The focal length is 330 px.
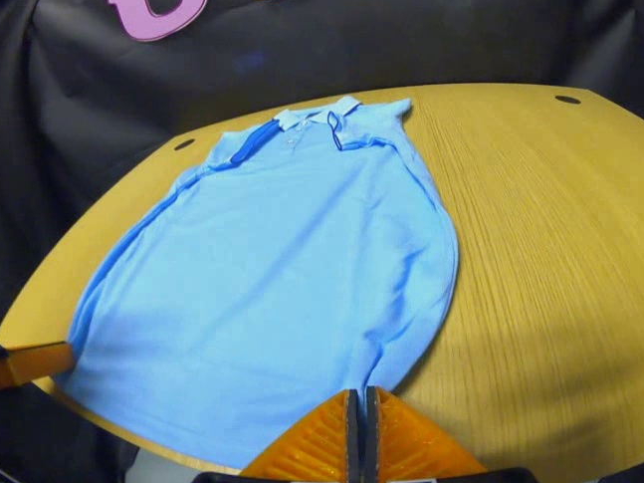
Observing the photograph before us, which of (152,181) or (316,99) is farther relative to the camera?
(316,99)

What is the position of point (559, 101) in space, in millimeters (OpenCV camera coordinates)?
(437, -319, 423)

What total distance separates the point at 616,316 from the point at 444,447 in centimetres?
15.3

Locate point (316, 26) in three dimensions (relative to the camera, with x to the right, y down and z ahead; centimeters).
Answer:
(-3.2, -53.1, 54.2)

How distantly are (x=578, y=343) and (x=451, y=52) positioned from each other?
701 mm

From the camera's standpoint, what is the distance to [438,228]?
23.5 centimetres

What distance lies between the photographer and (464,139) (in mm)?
348

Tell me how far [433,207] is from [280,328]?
16.6 centimetres

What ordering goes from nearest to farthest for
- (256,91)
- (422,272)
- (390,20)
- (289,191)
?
(422,272) → (289,191) → (390,20) → (256,91)

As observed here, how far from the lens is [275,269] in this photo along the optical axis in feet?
0.83

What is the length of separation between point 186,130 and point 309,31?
42.8 centimetres

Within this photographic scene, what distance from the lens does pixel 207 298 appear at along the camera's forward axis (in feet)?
0.81

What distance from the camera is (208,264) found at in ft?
0.92

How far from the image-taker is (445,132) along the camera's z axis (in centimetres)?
37.5

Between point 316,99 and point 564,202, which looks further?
point 316,99

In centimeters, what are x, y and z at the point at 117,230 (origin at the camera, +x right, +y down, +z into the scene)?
(-31.0, -2.4, 41.0)

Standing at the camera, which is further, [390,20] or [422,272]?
[390,20]

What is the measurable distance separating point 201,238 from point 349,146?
0.22 metres

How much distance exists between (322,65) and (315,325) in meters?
0.66

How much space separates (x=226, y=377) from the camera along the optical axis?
0.18 meters

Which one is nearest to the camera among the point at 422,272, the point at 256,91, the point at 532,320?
the point at 532,320

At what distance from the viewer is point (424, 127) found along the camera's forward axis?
403 millimetres

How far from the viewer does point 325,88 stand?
657 mm
